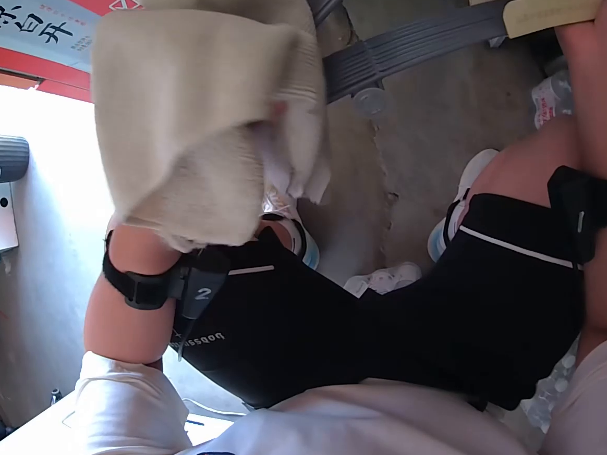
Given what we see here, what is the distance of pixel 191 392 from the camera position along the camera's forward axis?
0.88 m

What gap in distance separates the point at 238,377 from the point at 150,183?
0.29 meters

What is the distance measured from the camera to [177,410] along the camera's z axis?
0.924 ft

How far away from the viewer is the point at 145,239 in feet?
0.69

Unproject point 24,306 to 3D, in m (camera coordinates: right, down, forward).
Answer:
(-1.133, 0.298, 0.901)

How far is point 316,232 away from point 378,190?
17.8cm

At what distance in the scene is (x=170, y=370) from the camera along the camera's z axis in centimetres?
90.6

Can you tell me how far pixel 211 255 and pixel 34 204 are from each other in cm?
114.3

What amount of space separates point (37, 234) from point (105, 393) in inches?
42.53

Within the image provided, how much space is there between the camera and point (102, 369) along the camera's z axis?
0.24 m

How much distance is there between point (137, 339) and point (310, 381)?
200mm

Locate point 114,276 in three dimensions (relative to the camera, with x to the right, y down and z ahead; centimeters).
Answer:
(-14.9, 3.7, 22.0)

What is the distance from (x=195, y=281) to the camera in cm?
25.2

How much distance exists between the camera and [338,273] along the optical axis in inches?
30.11

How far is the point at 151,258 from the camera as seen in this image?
0.22m

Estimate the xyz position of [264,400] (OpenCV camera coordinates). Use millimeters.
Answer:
(-49, 221, 366)

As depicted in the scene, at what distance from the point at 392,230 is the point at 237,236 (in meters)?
0.60

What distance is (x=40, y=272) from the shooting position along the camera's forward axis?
919mm
